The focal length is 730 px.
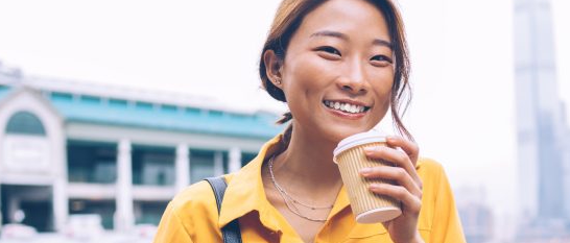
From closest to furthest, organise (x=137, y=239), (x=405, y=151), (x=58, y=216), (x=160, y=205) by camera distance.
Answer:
(x=405, y=151)
(x=137, y=239)
(x=58, y=216)
(x=160, y=205)

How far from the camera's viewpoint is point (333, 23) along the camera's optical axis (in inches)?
58.1

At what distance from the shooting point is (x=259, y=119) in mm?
38564

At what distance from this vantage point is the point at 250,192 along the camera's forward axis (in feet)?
5.00

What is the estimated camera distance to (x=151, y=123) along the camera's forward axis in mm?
32820

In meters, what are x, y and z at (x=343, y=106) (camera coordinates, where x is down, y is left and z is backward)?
(-0.03, -0.12, -1.46)

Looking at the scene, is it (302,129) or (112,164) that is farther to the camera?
(112,164)

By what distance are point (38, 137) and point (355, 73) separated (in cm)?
2963

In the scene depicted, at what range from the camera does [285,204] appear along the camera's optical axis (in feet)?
5.25

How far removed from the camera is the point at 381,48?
58.4 inches

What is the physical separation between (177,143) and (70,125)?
16.5 ft

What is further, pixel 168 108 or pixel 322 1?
pixel 168 108

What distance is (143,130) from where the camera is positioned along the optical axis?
1276 inches

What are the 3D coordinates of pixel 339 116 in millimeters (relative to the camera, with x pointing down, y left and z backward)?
(-10, -110, -1460)

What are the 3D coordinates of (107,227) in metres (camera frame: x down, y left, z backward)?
(4.79, 8.00, -32.69)

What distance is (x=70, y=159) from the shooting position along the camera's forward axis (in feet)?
111

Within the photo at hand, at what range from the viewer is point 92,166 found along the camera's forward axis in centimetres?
3370

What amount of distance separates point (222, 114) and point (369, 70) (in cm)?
3614

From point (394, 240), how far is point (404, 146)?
0.17 metres

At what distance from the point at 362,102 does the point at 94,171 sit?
33.3 m

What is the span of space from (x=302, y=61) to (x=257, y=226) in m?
0.35

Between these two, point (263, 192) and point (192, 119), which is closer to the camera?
point (263, 192)

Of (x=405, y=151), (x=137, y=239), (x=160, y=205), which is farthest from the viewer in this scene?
(x=160, y=205)
